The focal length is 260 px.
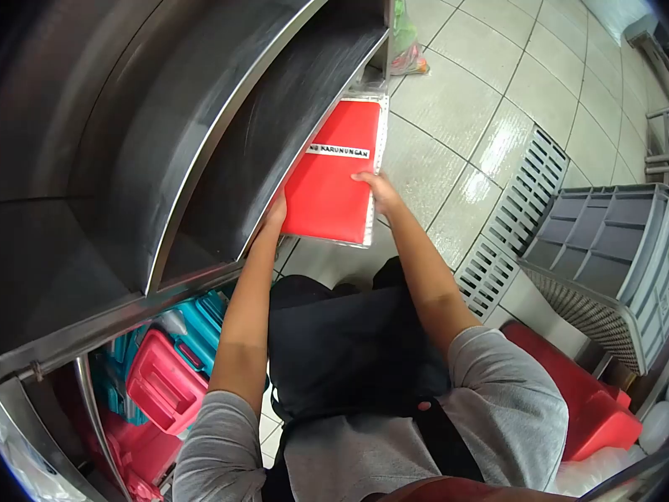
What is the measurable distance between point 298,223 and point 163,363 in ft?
1.29

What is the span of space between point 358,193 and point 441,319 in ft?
0.98

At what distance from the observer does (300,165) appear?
0.53m

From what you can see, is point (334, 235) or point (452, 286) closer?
point (452, 286)

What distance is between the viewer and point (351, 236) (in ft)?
1.72

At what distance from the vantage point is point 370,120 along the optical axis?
1.620 ft

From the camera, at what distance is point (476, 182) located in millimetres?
666

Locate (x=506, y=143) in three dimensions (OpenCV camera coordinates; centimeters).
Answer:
(54.3, -34.1, 63.0)

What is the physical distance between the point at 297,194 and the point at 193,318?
324 millimetres

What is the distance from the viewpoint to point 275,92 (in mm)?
383

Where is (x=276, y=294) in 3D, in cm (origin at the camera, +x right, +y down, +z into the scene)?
(-9.3, 7.0, 40.5)

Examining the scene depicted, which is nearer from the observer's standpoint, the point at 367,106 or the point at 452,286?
the point at 452,286

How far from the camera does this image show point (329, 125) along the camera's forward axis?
512 millimetres

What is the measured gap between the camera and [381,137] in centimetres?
49.7

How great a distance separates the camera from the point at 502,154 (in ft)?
2.10

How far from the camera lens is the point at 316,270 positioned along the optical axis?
0.78 metres

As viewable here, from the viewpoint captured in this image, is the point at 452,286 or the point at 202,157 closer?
the point at 202,157

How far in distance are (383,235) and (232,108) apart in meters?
0.59

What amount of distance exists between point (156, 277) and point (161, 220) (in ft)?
0.22

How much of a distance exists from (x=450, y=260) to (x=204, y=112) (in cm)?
72.4

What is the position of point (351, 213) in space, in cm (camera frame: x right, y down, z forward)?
(3.5, -7.6, 52.0)

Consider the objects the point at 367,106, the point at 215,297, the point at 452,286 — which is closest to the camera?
the point at 452,286

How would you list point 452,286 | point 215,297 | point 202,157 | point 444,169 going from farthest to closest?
point 444,169 > point 215,297 > point 452,286 > point 202,157
